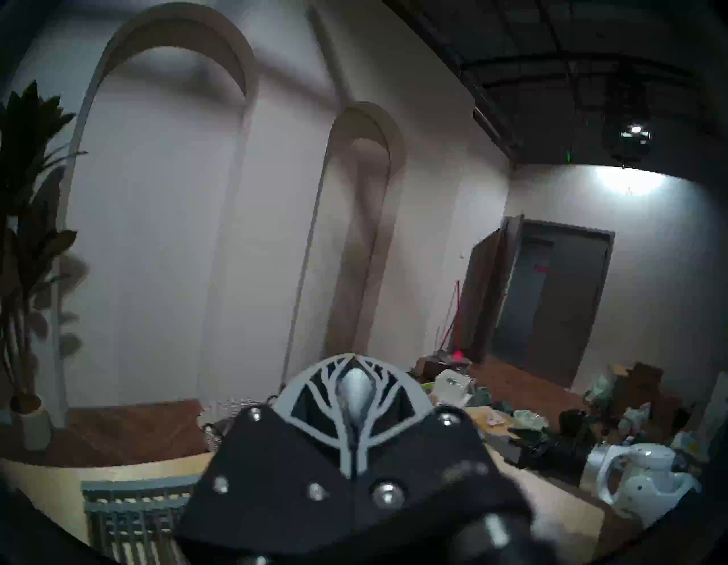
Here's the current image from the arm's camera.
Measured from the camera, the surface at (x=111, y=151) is 1.1 meters away.
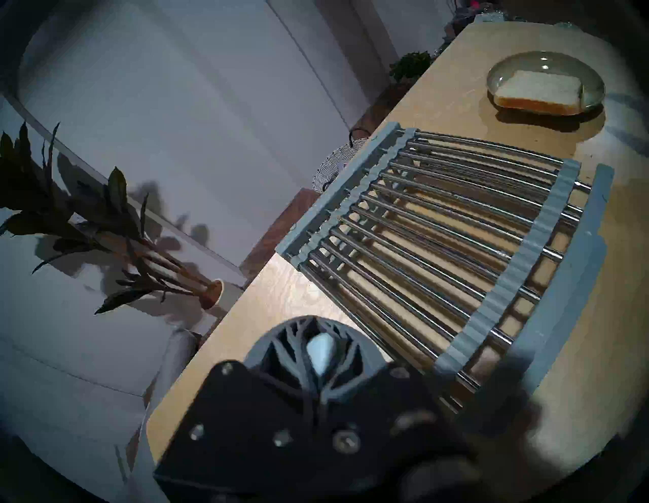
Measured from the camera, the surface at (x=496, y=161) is 0.2 meters away.
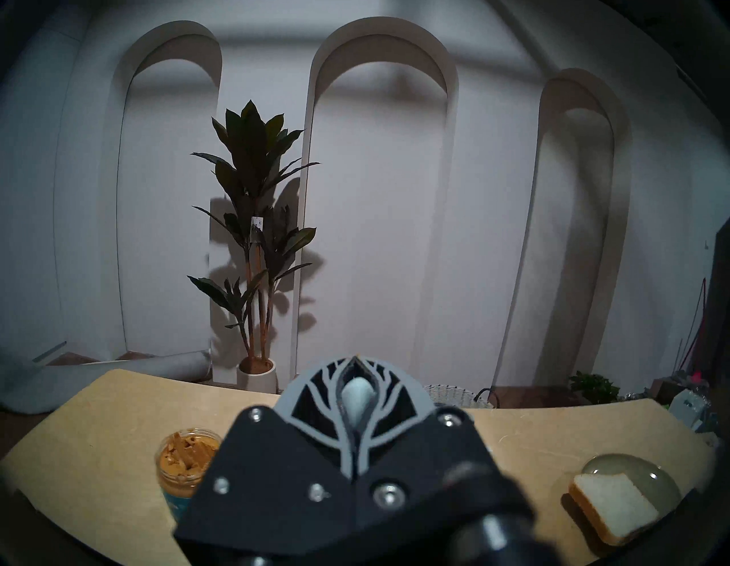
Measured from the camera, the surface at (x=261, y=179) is 1.3 meters away.
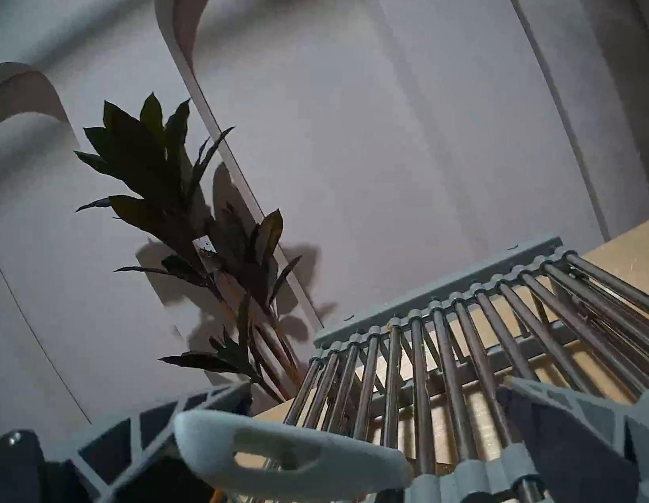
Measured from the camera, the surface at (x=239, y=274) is 1.5 meters away.
